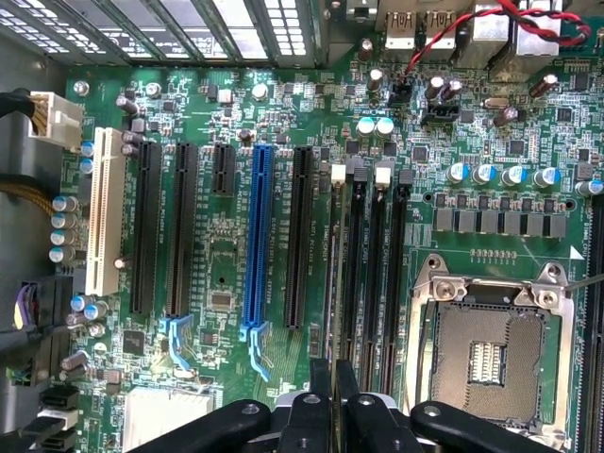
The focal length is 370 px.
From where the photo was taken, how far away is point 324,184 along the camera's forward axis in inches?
7.50

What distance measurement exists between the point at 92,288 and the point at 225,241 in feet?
0.232

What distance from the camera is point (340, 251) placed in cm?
18.7

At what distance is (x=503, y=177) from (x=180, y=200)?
0.531 feet

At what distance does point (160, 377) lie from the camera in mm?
200

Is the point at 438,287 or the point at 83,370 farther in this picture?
the point at 83,370

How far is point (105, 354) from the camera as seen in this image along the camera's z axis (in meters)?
0.203

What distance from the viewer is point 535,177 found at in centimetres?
17.8

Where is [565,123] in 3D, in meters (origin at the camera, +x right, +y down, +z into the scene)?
(0.128, -0.052, 0.178)

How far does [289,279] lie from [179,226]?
0.063 meters

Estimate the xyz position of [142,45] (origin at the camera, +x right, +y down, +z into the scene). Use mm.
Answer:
(-77, -91, 180)

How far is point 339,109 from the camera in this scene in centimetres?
19.0

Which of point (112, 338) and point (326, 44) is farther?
point (112, 338)

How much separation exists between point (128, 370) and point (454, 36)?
23.5 centimetres

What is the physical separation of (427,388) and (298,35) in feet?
0.580

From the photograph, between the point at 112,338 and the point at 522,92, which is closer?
the point at 522,92

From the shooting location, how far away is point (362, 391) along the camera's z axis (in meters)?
0.185

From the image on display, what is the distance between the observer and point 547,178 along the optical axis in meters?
0.172

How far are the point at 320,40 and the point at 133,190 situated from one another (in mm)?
124

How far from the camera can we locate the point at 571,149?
0.583 ft

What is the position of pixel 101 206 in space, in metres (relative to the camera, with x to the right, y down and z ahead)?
(-0.102, -0.013, 0.189)
